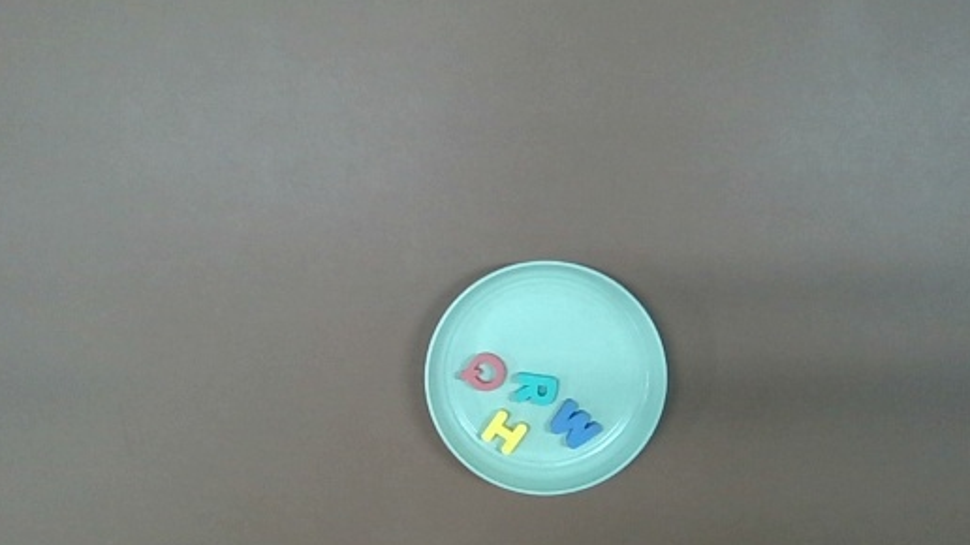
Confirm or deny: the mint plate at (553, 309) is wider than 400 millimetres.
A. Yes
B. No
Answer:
B. No
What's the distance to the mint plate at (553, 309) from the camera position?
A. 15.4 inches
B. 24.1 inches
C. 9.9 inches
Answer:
B. 24.1 inches
